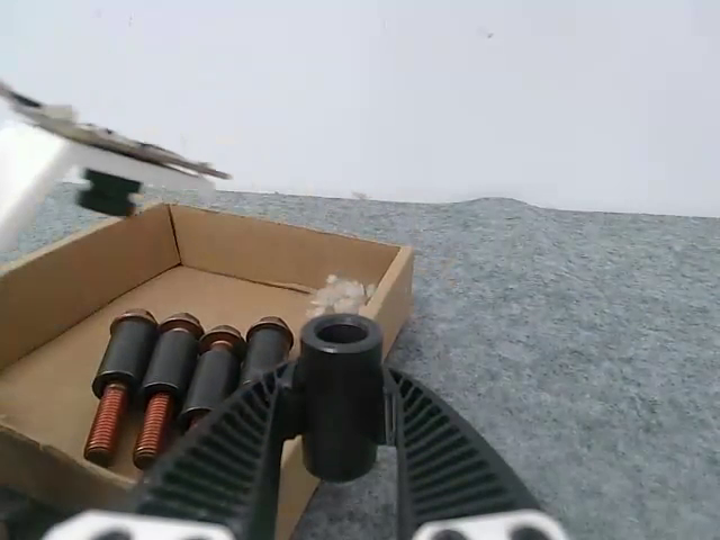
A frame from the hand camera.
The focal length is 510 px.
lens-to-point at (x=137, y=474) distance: 175mm
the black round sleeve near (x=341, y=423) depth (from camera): 110mm
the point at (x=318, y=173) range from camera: 425mm
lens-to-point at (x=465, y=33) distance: 372mm
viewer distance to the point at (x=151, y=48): 388mm
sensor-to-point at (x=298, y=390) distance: 112mm
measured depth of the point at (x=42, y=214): 372mm
